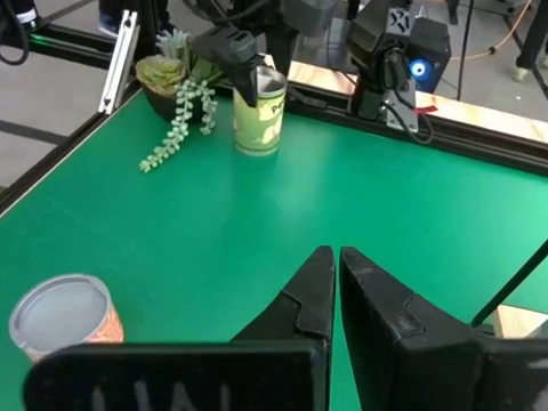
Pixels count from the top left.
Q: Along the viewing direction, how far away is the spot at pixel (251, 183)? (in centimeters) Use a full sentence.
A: Measured from the camera, the spot at pixel (251, 183) is 47.1 cm away.
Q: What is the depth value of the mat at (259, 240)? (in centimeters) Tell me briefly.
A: The mat at (259, 240) sits 41.0 cm from the camera.
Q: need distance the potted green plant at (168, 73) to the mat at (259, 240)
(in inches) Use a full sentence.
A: Measured in 3D, the distance from the potted green plant at (168, 73) to the mat at (259, 240) is 10.1 in.
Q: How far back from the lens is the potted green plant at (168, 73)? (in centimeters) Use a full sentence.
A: The range from the camera to the potted green plant at (168, 73) is 49.5 cm.
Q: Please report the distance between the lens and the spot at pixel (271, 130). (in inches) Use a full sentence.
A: The camera sees the spot at pixel (271, 130) at a depth of 19.1 in.
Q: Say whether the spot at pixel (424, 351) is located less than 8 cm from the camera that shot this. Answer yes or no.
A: Yes.
